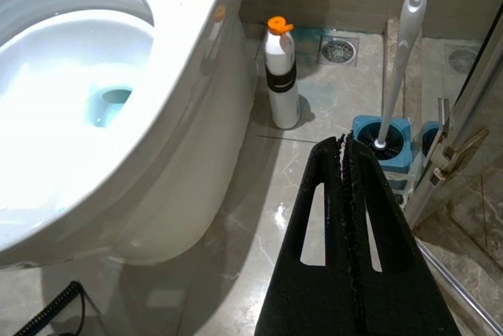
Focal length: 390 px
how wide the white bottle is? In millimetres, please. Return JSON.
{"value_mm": 56}
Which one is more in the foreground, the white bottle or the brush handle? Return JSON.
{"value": "brush handle"}
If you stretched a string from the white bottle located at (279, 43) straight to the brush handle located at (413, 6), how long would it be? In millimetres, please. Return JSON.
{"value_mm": 298}
